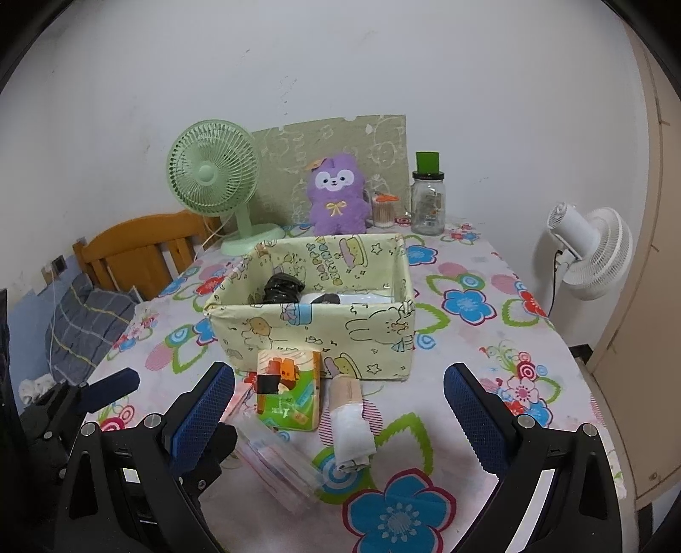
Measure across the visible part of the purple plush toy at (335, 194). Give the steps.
True span: about 13.2 cm
Edges: (308, 197), (364, 192)
Apparent span = sqrt((364 - 308)^2 + (197 - 192)^2) = 56 px
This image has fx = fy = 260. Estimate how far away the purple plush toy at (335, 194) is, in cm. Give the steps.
Distance = focal length * true span / apparent span = 260 * 13.2 / 56 = 61.3 cm
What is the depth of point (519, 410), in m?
0.190
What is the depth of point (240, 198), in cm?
50.5
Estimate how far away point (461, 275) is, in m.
0.407
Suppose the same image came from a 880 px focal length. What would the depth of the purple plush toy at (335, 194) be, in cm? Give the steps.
Distance = focal length * true span / apparent span = 880 * 13.2 / 56 = 207.4 cm
